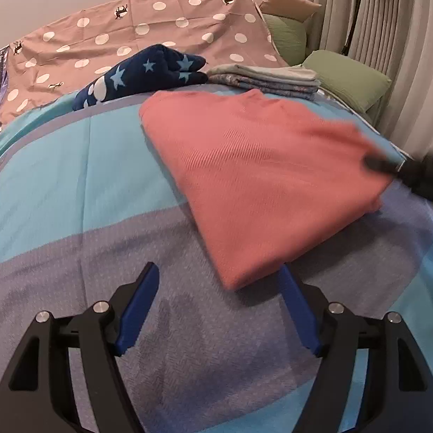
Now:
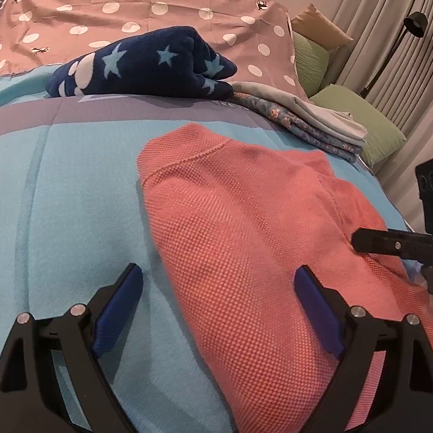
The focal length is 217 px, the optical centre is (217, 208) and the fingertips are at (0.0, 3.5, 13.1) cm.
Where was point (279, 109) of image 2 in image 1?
[230, 76]
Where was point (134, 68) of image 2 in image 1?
[132, 78]
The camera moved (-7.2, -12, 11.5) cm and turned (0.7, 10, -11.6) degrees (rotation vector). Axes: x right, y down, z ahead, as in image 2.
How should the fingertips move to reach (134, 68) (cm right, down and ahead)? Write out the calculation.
Same point in image 1: (132, 78)
Lens distortion: too large to triangulate
Depth ≈ 22.2 cm
Right of the camera ≈ -10.8 cm
Down from the camera ≈ -18.1 cm
Offset = (right, down, depth) − fingertips = (-10.8, -18.1, 22.2) − (0.0, 3.5, 13.1) = (-10.8, -21.6, 9.1) cm
Between the fingers? no
